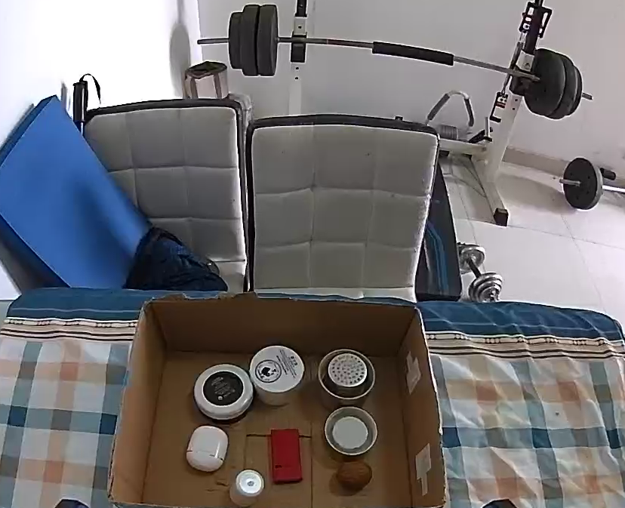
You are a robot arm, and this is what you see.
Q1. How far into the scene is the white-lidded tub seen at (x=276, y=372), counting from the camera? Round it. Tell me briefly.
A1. Somewhere near 56 cm.

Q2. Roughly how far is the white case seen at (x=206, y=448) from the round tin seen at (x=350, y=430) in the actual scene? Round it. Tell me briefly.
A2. Roughly 17 cm.

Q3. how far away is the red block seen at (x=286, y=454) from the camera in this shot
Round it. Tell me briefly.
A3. 51 cm, roughly.

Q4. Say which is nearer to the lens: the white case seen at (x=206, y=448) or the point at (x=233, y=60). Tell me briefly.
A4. That would be the white case seen at (x=206, y=448).

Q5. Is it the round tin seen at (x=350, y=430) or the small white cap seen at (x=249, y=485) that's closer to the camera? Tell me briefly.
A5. Should be the small white cap.

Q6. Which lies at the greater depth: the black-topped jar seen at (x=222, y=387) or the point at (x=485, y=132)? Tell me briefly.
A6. The point at (x=485, y=132) is further away.

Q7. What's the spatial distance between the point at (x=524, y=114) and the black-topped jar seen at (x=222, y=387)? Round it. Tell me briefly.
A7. Looks like 241 cm.

